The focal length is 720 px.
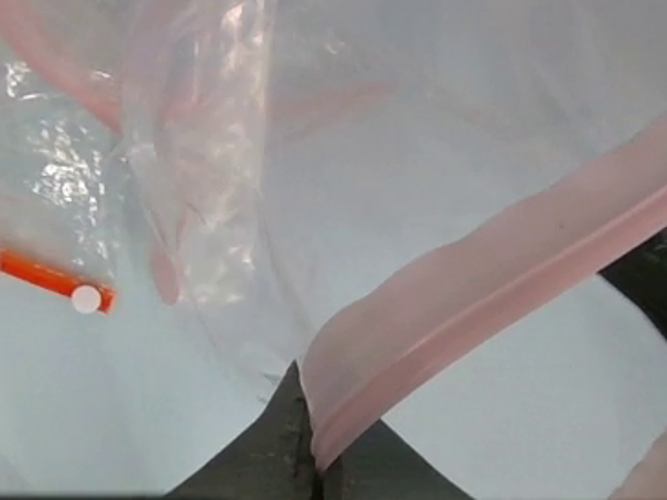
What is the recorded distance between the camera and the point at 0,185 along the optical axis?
0.38 meters

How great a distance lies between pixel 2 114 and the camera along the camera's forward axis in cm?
37.1

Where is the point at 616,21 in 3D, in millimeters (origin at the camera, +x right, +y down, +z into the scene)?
(140, -114, 365)

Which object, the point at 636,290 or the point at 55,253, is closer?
the point at 636,290

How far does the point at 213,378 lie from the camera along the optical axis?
417 mm

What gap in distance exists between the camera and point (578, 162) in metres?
0.38

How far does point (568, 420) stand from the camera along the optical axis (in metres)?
0.42

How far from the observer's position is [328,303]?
405 mm

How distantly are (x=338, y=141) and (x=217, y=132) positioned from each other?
0.206 ft

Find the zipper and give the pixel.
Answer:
(563, 231)

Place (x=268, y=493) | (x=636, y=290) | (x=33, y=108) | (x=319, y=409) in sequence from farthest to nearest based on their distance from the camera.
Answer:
(x=33, y=108) > (x=636, y=290) > (x=319, y=409) > (x=268, y=493)

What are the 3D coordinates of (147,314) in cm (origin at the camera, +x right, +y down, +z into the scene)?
(-10.6, 3.6, 40.8)

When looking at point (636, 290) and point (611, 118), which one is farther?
point (611, 118)

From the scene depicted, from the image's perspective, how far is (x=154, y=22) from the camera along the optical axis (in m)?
0.36

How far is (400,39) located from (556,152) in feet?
0.33

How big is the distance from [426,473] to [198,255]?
0.32 meters

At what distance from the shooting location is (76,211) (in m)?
0.39
